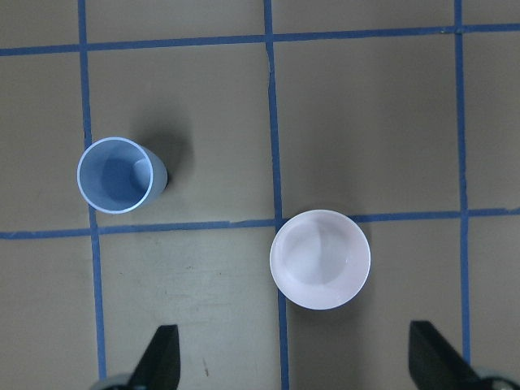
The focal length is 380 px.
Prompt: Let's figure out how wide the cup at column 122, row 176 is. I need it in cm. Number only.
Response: 8.6

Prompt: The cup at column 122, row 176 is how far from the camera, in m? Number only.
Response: 0.468

